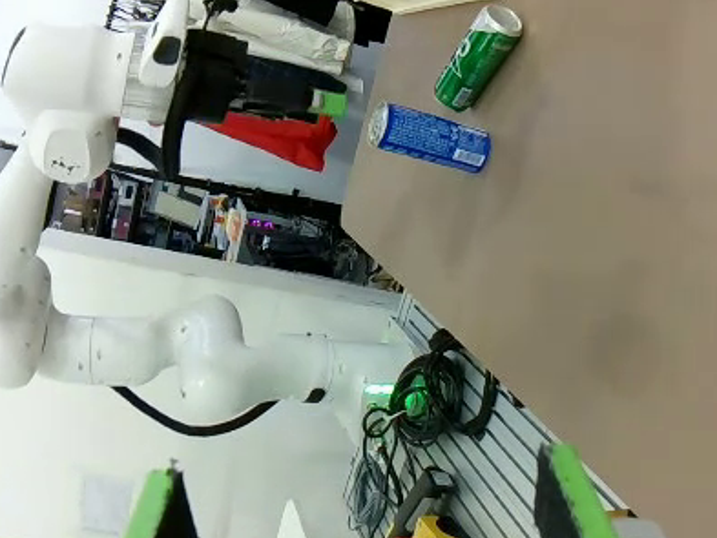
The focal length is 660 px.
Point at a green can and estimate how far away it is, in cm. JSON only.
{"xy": [497, 28], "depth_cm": 68.7}
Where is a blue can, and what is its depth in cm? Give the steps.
Location: (400, 128)
Edges: (371, 121), (487, 155)
Span in the image = √((487 - 371)² + (155 - 121)²) = 121 px
Real span ≈ 13.7 cm
Distance from the camera = focal length · real span / span in the image = 660 · 13.7 / 121 = 74.7 cm
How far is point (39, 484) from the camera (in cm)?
202.8
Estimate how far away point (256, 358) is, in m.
1.013
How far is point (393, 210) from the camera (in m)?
0.976
